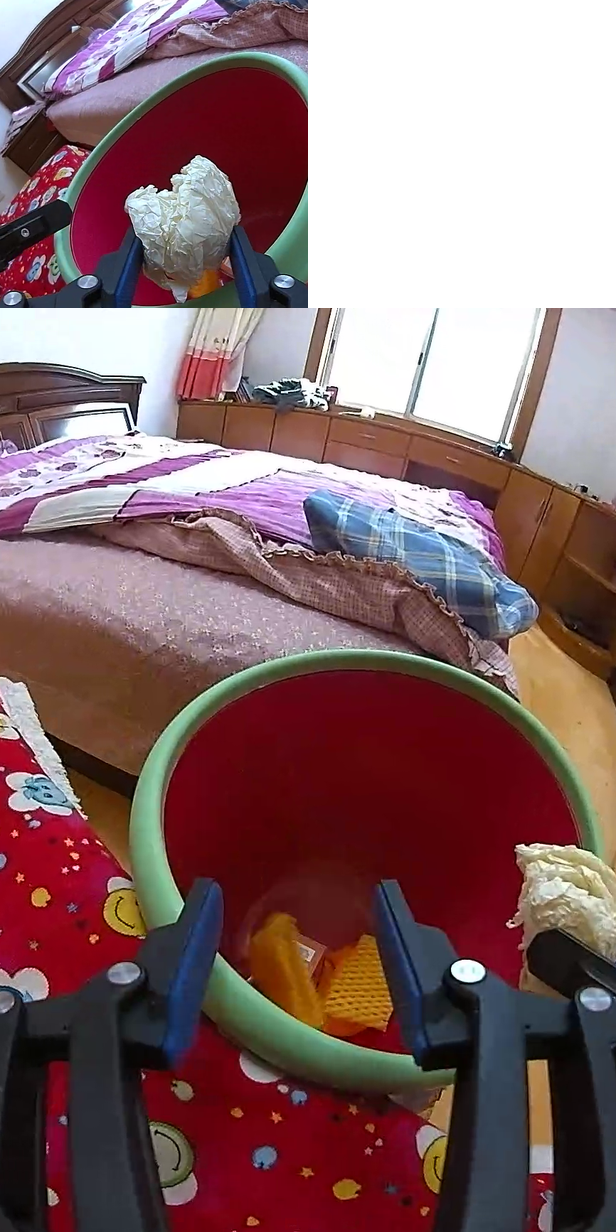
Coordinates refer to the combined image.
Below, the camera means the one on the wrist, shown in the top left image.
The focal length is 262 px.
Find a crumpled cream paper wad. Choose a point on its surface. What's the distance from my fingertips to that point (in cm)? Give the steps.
Where the fingertips would meet: at (191, 236), depth ≈ 12.9 cm
Crumpled cream paper wad: at (183, 218), depth ≈ 10.2 cm
Forward = object depth − fingertip depth = 10.2 − 12.9 = -2.7 cm
Right of the fingertips ≈ -0.3 cm
Down from the fingertips ≈ -1.5 cm
Distance = √(forward² + right² + down²) = √((-2.7)² + (-0.3)² + (-1.5)²) = 3.1 cm
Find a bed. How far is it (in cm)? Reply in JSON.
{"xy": [236, 30], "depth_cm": 51.5}
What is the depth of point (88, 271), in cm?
18.0
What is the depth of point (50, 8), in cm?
179.0
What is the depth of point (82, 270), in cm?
17.6
